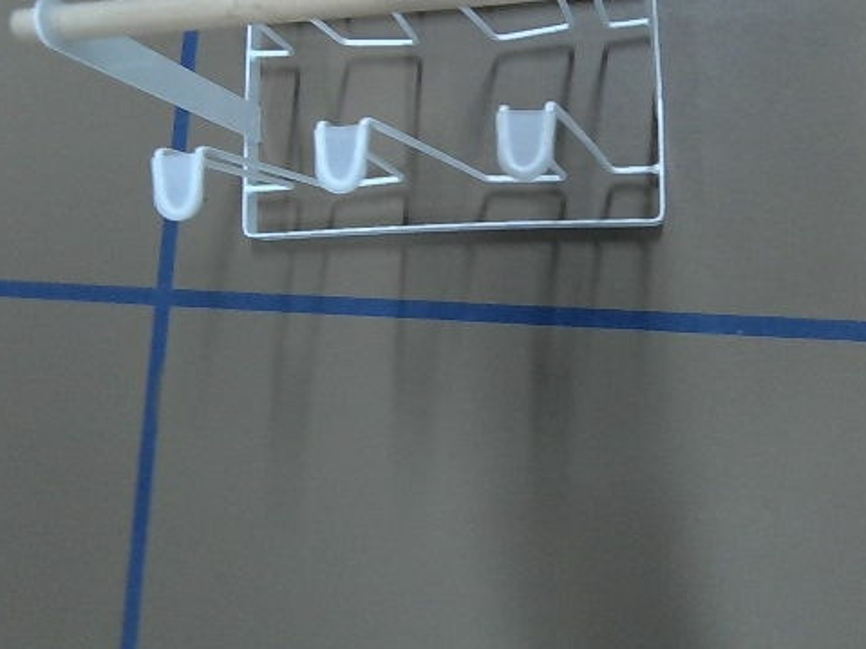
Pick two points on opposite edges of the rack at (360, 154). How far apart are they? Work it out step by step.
True size: about 28.7 cm
Edge pixels: (43, 42), (657, 20)
Size in pixels = sqrt((657 - 43)^2 + (42 - 20)^2) = 614 px
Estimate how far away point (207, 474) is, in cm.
45.8
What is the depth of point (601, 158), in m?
0.43
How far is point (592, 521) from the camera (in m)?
0.42
